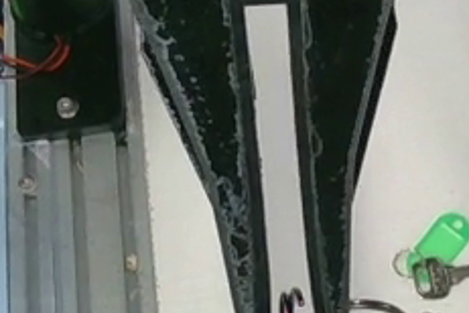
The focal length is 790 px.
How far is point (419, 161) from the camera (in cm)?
48.6
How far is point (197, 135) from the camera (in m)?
0.128
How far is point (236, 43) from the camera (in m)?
0.125
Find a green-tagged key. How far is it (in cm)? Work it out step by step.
Pixel: (445, 240)
Edges: (405, 275), (468, 220)
Size in the image = sqrt((468 - 405)**2 + (275 - 220)**2) = 84 px
Actual size ~ 5.0 cm
Distance from the camera = focal length * actual size / size in the image = 790 * 5.0 / 84 = 47.0 cm
